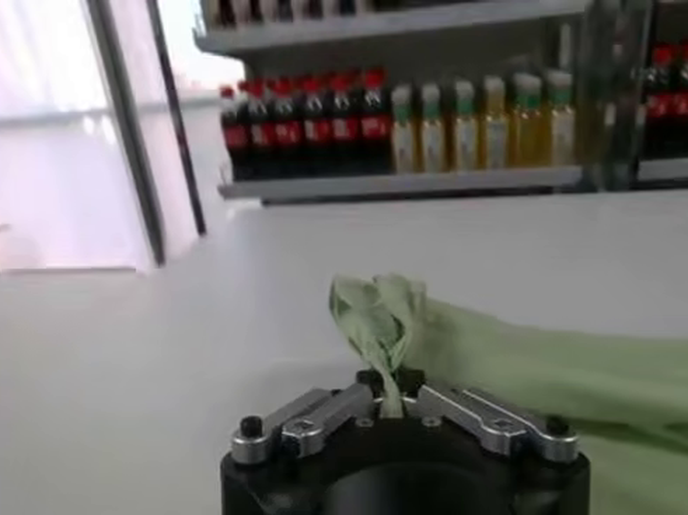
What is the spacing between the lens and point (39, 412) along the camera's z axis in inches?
12.36

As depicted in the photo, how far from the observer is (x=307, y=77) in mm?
1252

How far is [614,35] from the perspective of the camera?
34.38 inches

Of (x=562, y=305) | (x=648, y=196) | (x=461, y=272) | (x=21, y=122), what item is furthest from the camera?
(x=21, y=122)

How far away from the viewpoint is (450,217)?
0.588m

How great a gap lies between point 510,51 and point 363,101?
1.612ft

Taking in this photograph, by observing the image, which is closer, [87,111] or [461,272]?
[461,272]

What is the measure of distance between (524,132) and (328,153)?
0.467 metres

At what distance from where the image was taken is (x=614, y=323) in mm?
336

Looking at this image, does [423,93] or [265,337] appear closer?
[265,337]

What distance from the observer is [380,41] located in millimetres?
1300

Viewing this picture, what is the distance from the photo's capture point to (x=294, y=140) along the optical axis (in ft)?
3.769

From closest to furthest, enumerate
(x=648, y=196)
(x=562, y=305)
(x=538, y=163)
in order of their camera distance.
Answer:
(x=562, y=305), (x=648, y=196), (x=538, y=163)

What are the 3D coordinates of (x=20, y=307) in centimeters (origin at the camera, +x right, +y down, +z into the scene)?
(-32.4, 5.0, 47.0)

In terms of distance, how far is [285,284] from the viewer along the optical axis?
1.494ft

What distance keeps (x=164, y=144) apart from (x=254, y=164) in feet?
2.912

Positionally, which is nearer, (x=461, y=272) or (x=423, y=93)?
(x=461, y=272)

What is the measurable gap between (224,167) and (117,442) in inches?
41.11

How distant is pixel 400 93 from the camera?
1.078 metres

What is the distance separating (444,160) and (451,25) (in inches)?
11.39

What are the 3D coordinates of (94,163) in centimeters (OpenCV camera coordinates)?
(-106.7, -40.4, 201.6)

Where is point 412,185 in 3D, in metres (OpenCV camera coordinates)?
(0.167, -0.173, 1.114)

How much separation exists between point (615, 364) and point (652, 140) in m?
0.952
